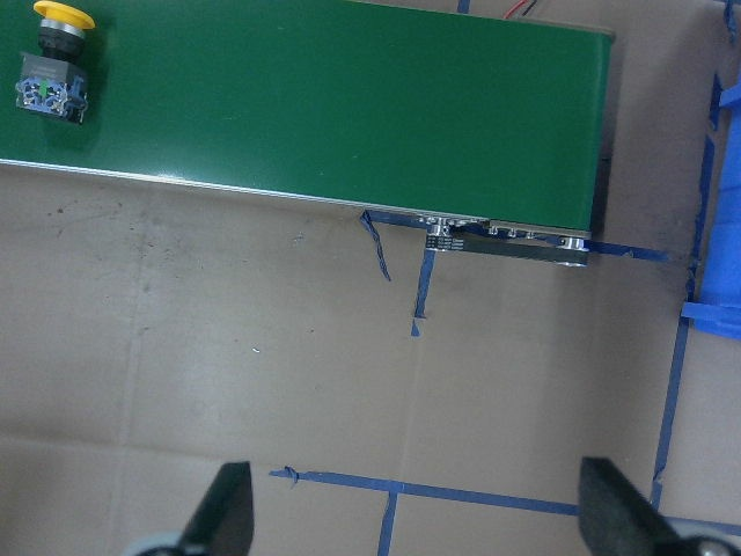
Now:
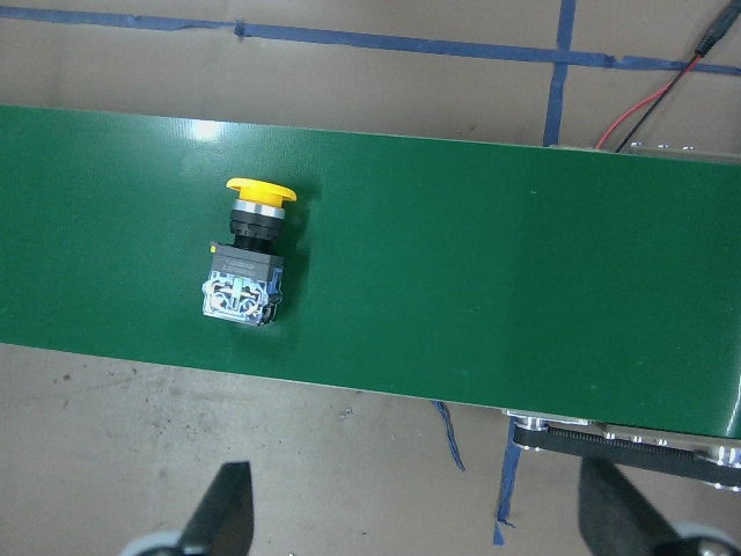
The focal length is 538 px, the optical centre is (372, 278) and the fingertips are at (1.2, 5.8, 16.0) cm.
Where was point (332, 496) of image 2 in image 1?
[286, 303]
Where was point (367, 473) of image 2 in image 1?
[314, 284]
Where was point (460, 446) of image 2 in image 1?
[387, 262]
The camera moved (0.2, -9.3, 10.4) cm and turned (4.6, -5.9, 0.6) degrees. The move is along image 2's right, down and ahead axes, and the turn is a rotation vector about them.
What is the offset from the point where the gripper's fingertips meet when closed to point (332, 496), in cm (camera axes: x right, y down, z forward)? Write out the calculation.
In image 1: (286, 303)
Lens distortion: small
Corrected for the turn = (286, 303) rotated by (-4.6, 5.9, -0.6) degrees = (342, 347)
Disparity in y = 347 - 496 = -149 px
Pixels from centre = 347 - 278 = 69 px
Depth = (focal length * move down - pixels from centre * move ahead) / disparity = (538 * (-9.3) - 69 * 10.4) / (-149) = (-5003.4 - 717.6) / (-149) = -5721 / (-149) = 38.4 cm
Right of the camera = (x - centre x) * depth / focal length = (332 - 372) * 38.4 / 538 = -2.9 cm
Down from the camera = (y - centre y) * depth / focal length = (496 - 278) * 38.4 / 538 = 15.6 cm
From the fingertips = (right, down, depth) - fingertips = (-2.9, 15.6, 38.4) - (1.2, 5.8, 16.0) = (-4.1, 9.8, 22.4) cm
Would closing now pinch that exact spot? no
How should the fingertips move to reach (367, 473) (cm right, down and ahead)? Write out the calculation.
In image 1: (314, 284)
Lens distortion: small
Corrected for the turn = (314, 284) rotated by (-4.6, 5.9, -0.6) degrees = (370, 328)
Disparity in y = 328 - 473 = -145 px
Pixels from centre = 328 - 278 = 50 px
Depth = (focal length * move down - pixels from centre * move ahead) / disparity = (538 * (-9.3) - 50 * 10.4) / (-145) = (-5003.4 - 520) / (-145) = -5523.4 / (-145) = 38.1 cm
Right of the camera = (x - centre x) * depth / focal length = (367 - 372) * 38.1 / 538 = -0.4 cm
Down from the camera = (y - centre y) * depth / focal length = (473 - 278) * 38.1 / 538 = 13.8 cm
From the fingertips = (right, down, depth) - fingertips = (-0.4, 13.8, 38.1) - (1.2, 5.8, 16.0) = (-1.6, 8.0, 22.1) cm
Would closing now pinch that exact spot? no
